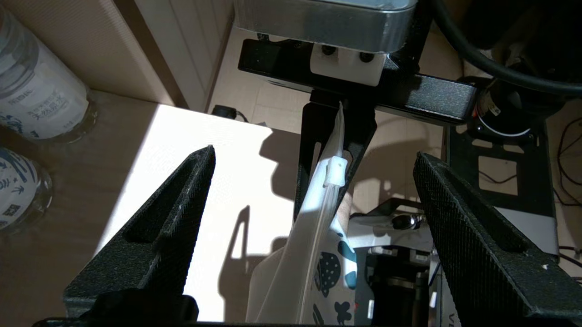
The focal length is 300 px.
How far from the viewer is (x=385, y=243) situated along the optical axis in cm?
79.4

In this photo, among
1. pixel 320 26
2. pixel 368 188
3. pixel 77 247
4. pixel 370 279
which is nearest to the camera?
pixel 320 26

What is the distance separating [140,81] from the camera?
0.894ft

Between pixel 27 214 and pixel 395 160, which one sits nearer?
pixel 27 214

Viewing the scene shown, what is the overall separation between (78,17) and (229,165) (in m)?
0.158

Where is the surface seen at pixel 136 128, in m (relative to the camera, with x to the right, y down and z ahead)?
(-0.153, -0.038, 0.293)

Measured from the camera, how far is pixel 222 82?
116.6cm

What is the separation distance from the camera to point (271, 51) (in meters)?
0.147

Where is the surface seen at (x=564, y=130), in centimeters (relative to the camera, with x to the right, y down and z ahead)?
(113.9, -15.7, 123.0)

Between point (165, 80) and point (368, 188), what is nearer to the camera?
point (165, 80)

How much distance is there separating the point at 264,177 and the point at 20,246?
0.706ft

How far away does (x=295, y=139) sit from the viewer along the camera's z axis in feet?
0.988

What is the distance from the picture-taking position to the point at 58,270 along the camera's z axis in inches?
9.68

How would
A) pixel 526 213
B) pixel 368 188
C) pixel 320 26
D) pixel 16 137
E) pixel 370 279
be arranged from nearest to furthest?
1. pixel 320 26
2. pixel 16 137
3. pixel 526 213
4. pixel 370 279
5. pixel 368 188

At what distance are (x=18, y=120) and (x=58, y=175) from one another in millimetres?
61

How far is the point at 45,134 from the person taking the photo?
0.255m

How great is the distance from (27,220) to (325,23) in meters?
0.299

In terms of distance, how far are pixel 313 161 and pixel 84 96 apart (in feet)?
0.776

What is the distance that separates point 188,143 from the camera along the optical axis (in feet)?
0.957

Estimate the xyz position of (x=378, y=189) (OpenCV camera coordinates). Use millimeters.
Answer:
(317, 79, 1083)

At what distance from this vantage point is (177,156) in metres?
0.286

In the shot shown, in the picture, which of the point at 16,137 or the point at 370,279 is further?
the point at 370,279

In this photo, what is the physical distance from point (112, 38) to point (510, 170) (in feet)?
1.743
